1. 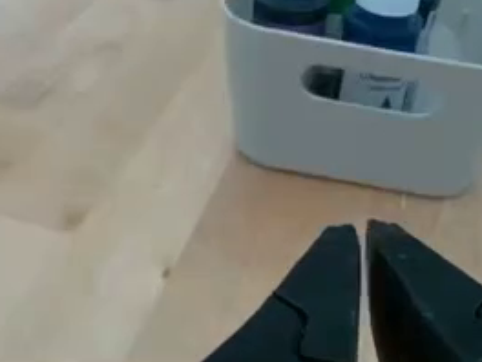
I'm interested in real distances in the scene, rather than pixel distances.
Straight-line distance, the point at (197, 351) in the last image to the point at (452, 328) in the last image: 17.5 centimeters.
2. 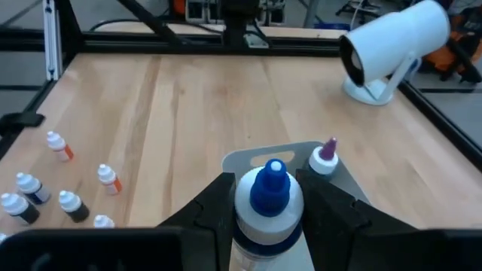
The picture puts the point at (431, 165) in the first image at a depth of 27.2 centimeters.
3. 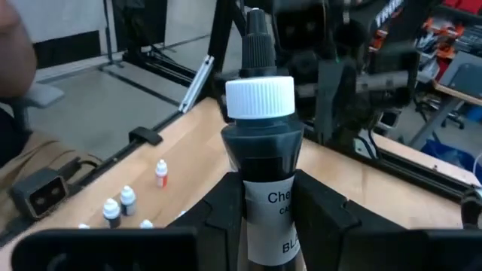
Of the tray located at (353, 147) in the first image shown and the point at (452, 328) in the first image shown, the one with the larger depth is the tray located at (353, 147) in the first image shown.
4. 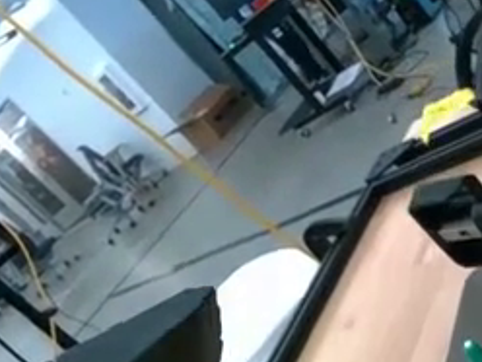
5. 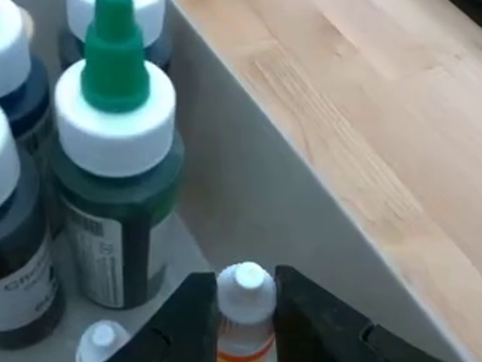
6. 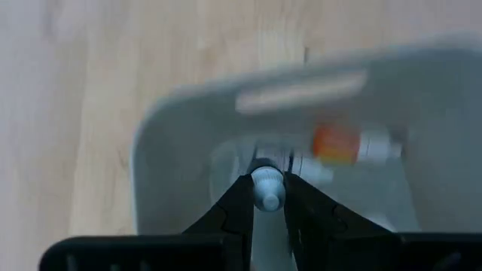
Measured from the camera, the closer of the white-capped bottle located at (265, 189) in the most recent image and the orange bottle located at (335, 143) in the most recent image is the white-capped bottle.
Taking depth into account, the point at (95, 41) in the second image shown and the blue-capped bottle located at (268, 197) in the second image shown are 63.1 centimeters apart.
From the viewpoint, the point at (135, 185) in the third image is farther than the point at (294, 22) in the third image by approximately 16.7 centimeters.
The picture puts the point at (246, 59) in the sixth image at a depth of 17.7 centimeters.
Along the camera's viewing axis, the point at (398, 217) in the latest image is 14.2 centimeters out.
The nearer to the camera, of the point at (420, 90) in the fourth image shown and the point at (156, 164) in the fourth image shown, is the point at (420, 90) in the fourth image shown.
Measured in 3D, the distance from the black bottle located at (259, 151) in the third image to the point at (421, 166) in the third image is 66.4 centimeters.
